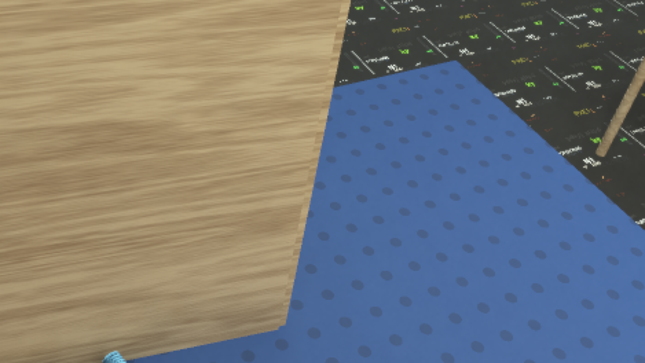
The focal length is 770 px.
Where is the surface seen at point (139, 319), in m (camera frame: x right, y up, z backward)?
(-0.170, -0.129, -0.710)

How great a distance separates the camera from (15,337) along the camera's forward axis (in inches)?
26.12

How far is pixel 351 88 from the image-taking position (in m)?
1.129

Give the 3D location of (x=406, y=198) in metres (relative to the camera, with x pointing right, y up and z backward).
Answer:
(0.102, -0.021, -0.978)

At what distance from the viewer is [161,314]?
2.351 feet

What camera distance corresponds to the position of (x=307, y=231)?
0.911m

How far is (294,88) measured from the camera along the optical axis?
0.581 metres

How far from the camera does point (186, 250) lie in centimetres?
66.6

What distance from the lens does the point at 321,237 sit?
90.9 cm

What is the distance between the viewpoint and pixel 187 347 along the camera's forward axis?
2.526 feet

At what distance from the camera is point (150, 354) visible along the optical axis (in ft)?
2.478
